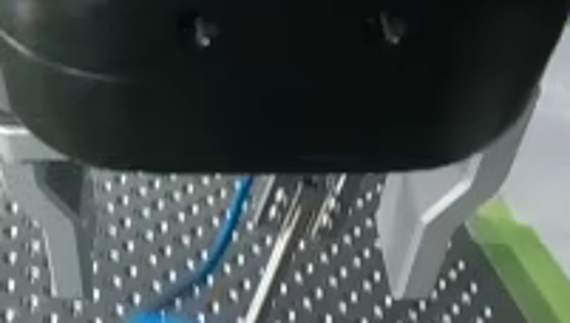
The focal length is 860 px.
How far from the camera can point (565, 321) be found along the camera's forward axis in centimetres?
50.4

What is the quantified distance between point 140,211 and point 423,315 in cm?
16.2

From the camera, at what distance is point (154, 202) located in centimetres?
47.4

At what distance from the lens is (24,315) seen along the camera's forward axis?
0.37 meters

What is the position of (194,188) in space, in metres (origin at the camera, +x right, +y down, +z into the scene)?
(-0.052, 0.015, 0.498)

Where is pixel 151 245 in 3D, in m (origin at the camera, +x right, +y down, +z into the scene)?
(-0.069, 0.043, 0.441)

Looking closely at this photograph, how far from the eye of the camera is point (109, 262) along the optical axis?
420 mm

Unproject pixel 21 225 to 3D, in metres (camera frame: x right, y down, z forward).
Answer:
(-0.132, 0.031, 0.420)

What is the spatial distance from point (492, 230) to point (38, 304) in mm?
305

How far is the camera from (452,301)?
1.590 ft

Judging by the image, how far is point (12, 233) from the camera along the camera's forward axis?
16.36 inches

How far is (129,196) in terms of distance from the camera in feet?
1.54

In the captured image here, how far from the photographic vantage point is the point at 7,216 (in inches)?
16.62

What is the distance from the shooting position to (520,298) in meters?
0.51
